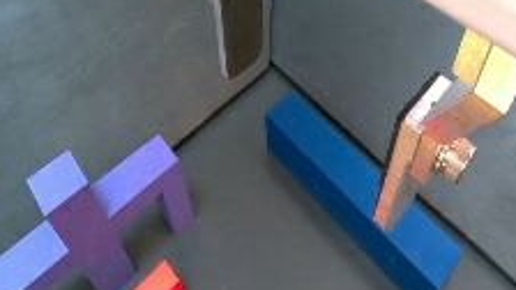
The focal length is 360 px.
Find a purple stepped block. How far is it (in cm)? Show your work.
Position in the image: (84, 222)
Endpoints: (30, 187), (122, 287)
Size in pixels = sqrt((122 - 30)^2 + (287 - 187)^2) = 136 px
True size: about 10.3 cm
Depth = focal length * true size / size in pixels = 360 * 10.3 / 136 = 27.3 cm
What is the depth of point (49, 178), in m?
0.240
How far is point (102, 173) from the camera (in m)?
0.346
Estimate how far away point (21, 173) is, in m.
0.311
